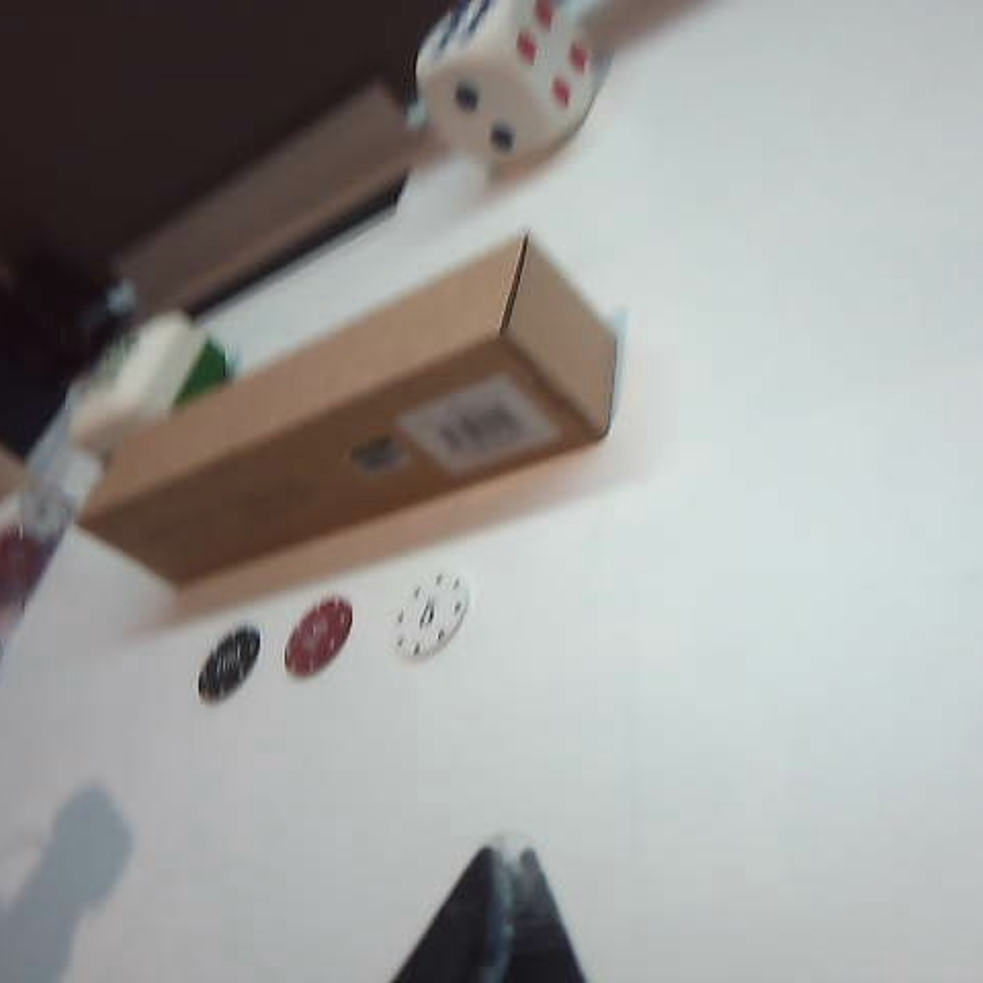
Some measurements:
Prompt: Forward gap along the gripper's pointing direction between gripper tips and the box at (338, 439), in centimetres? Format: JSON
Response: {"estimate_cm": 28.9}

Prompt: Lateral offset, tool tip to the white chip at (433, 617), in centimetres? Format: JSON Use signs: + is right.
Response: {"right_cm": -6.0}

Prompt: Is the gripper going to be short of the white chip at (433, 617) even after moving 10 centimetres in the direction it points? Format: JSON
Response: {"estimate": true}

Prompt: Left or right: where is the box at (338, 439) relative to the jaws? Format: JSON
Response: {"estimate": "left"}

